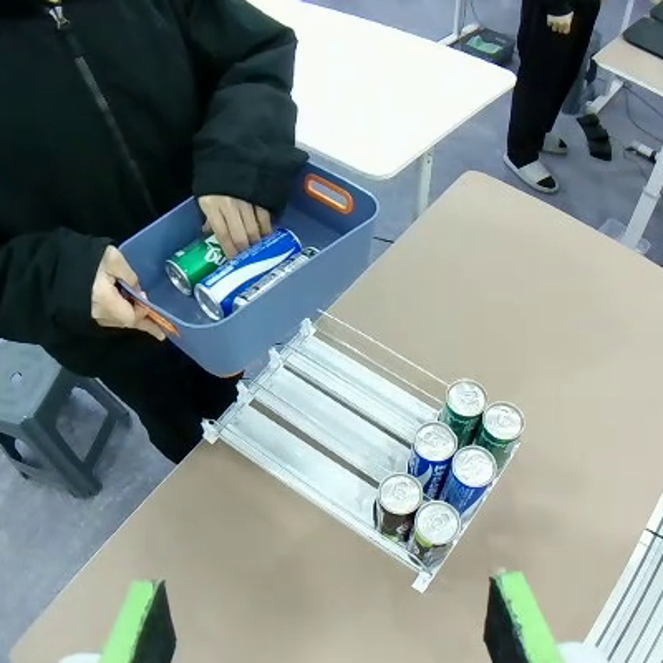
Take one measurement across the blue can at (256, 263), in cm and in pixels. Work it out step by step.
True span: about 14.8 cm
Edge pixels: (203, 308), (292, 234)
Span in pixels = sqrt((292 - 203)^2 + (308 - 234)^2) = 116 px
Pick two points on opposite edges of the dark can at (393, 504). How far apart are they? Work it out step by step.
True span: about 4.5 cm
Edge pixels: (377, 499), (414, 512)
Span in pixels = sqrt((414 - 377)^2 + (512 - 499)^2) = 39 px
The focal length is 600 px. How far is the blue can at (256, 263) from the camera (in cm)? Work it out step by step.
Distance from the camera = focal length * true span / span in pixels = 600 * 14.8 / 116 = 76.6 cm
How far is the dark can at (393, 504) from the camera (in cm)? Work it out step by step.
Distance from the camera = focal length * true span / span in pixels = 600 * 4.5 / 39 = 69.2 cm
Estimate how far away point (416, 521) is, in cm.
65.4
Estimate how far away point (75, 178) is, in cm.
65.6
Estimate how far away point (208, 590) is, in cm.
74.5
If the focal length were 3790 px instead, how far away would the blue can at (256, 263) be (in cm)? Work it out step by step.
Distance from the camera = focal length * true span / span in pixels = 3790 * 14.8 / 116 = 483.6 cm
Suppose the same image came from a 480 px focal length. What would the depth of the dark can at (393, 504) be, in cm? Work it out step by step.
Distance from the camera = focal length * true span / span in pixels = 480 * 4.5 / 39 = 55.4 cm
